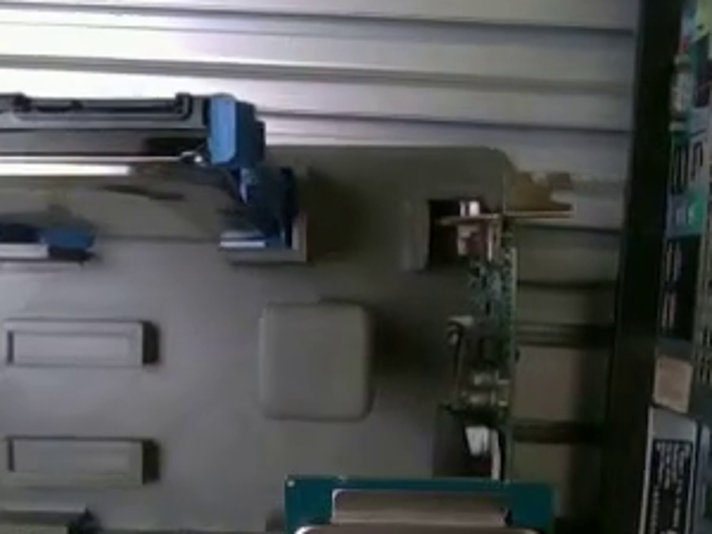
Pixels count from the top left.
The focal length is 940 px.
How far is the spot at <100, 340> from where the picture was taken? 363 mm
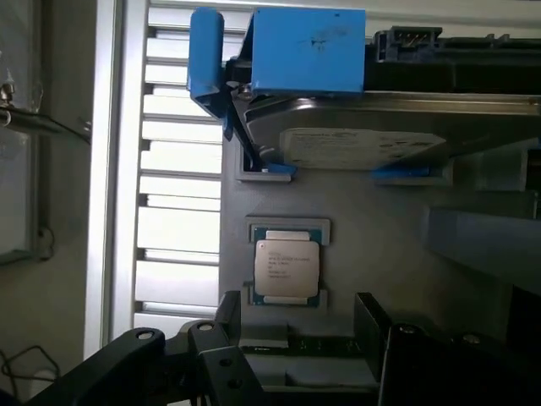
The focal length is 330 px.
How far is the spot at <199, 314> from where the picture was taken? 244 mm
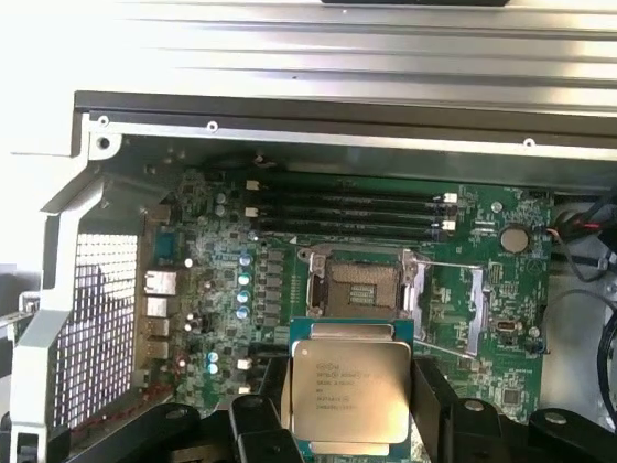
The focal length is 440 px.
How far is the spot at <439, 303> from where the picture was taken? 335 mm
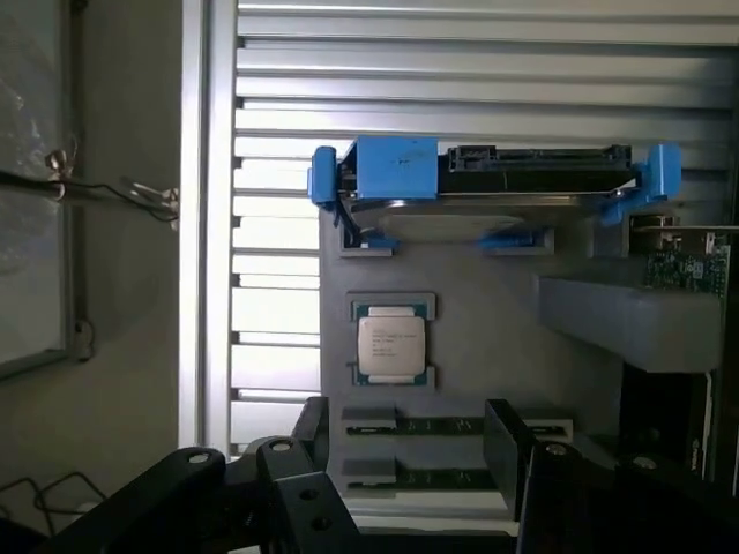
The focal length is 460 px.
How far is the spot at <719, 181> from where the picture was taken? 298 mm
